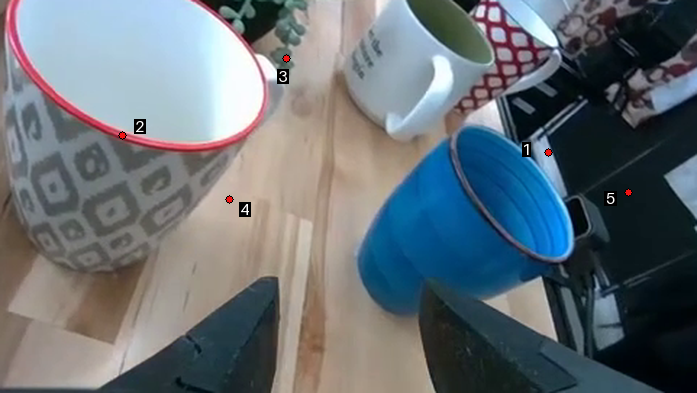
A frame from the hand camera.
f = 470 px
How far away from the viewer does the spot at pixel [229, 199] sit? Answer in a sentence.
In camera coordinates, the spot at pixel [229, 199] has a depth of 27.6 centimetres.
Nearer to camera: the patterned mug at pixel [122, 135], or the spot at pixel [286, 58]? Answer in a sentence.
When the patterned mug at pixel [122, 135] and the spot at pixel [286, 58] are compared by distance to the camera, the closer is the patterned mug at pixel [122, 135].
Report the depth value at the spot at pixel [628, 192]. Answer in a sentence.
Along the camera's viewing axis, the spot at pixel [628, 192] is 221.9 centimetres out.
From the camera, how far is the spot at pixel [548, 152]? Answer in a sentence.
Relative to the camera, the spot at pixel [548, 152] sits at a depth of 273.5 centimetres.
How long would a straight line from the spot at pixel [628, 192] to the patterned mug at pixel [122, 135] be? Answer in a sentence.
The 3D distance between the spot at pixel [628, 192] and the patterned mug at pixel [122, 135] comes to 247.6 centimetres.
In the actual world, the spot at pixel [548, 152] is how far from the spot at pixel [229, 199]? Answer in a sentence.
The distance from the spot at pixel [548, 152] to the spot at pixel [229, 199] is 274.3 centimetres.
